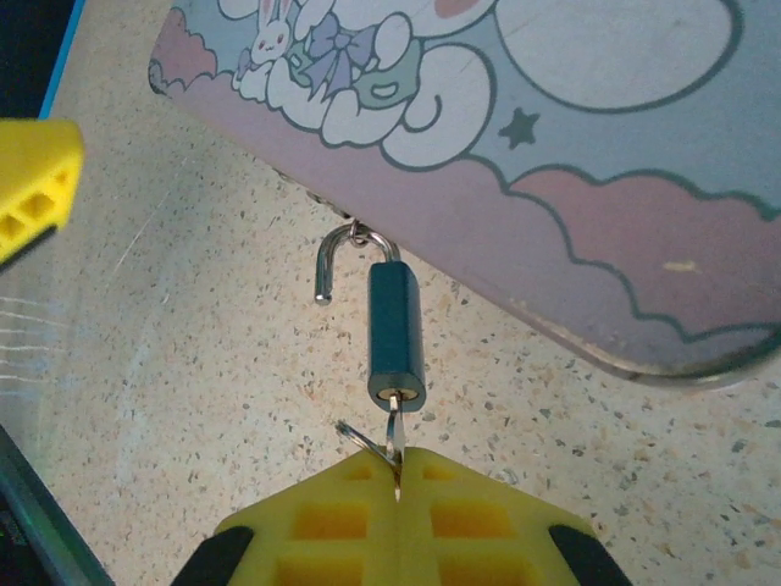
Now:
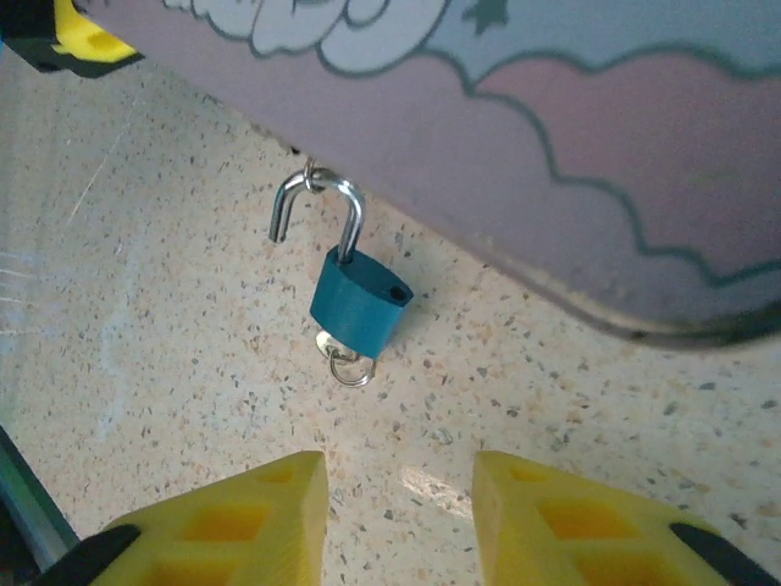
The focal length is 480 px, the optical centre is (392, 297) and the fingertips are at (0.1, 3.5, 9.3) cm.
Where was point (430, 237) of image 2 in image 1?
[477, 296]
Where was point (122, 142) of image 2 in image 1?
[170, 198]
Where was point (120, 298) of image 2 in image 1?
[166, 345]
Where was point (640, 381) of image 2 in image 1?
[704, 419]
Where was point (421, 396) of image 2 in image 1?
[484, 437]
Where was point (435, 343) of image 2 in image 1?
[495, 386]
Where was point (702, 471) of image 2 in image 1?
[775, 507]
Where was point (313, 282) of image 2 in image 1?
[367, 329]
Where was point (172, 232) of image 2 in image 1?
[222, 282]
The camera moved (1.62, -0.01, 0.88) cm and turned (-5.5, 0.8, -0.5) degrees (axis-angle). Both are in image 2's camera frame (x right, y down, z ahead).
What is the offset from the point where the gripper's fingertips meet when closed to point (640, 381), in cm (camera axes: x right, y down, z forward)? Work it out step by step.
Match in image 1: (704, 419)
Lens distortion: small
Corrected for the turn = (704, 419) rotated by (5.5, -0.8, 0.5) degrees = (688, 373)
Disparity in x = 688 - 640 = 48 px
Pixels from centre = 688 - 392 = 296 px
Depth = (focal length * move right - pixels from centre * move ahead) / disparity = (480 * 1.62 - 296 * 0.88) / 48 = (777.6 - 260.48) / 48 = 517.12 / 48 = 10.8 cm
Right of the camera = (x - centre x) * depth / focal length = (640 - 392) * 10.8 / 480 = 5.6 cm
Down from the camera = (y - centre y) * depth / focal length = (381 - 297) * 10.8 / 480 = 1.9 cm
From the fingertips = (right, down, depth) - fingertips = (5.6, 1.9, 10.8) - (0.1, 3.5, 9.3) = (5.5, -1.6, 1.5) cm
Between the fingers? no
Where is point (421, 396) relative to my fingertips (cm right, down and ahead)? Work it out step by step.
Match in image 1: (484, 437)
Lens distortion: small
Corrected for the turn = (484, 437) rotated by (5.5, -0.8, 0.5) degrees = (474, 389)
Disparity in x = 474 - 421 = 53 px
Pixels from centre = 474 - 392 = 82 px
Depth = (focal length * move right - pixels from centre * move ahead) / disparity = (480 * 1.62 - 82 * 0.88) / 53 = (777.6 - 72.16) / 53 = 705.44 / 53 = 13.3 cm
Right of the camera = (x - centre x) * depth / focal length = (421 - 392) * 13.3 / 480 = 0.8 cm
Down from the camera = (y - centre y) * depth / focal length = (396 - 297) * 13.3 / 480 = 2.7 cm
From the fingertips = (right, down, depth) - fingertips = (0.8, 2.7, 13.3) - (0.1, 3.5, 9.3) = (0.7, -0.8, 4.0) cm
Between the fingers? no
